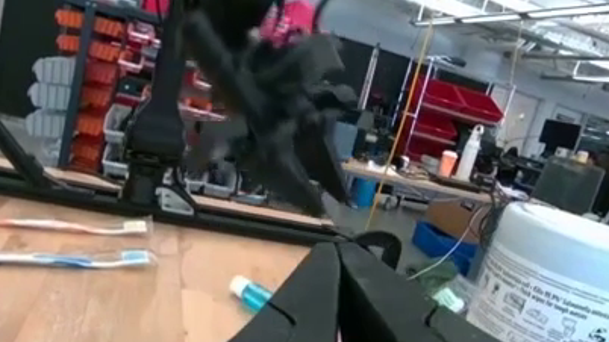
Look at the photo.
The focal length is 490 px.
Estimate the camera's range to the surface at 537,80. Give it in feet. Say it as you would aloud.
eighteen feet
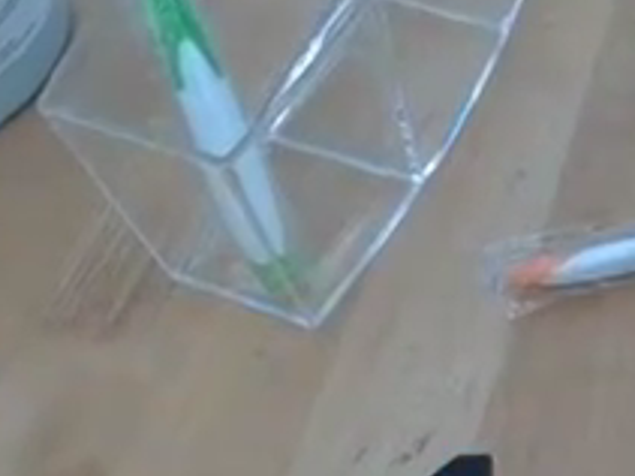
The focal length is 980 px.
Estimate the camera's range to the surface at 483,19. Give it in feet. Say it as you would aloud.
one foot
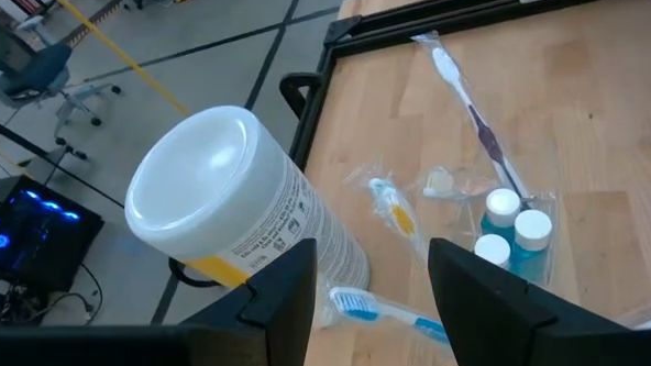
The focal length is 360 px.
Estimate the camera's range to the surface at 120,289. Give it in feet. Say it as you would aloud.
six feet
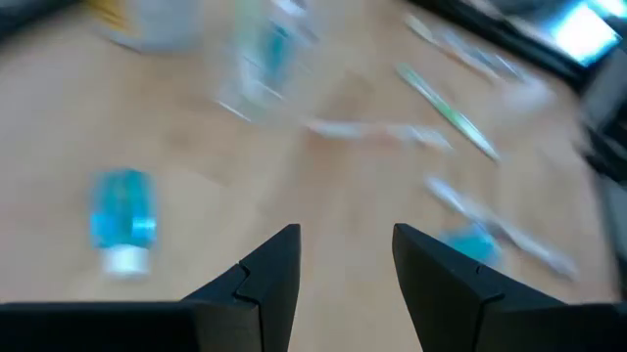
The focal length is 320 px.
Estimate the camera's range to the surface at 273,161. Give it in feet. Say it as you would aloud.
one foot
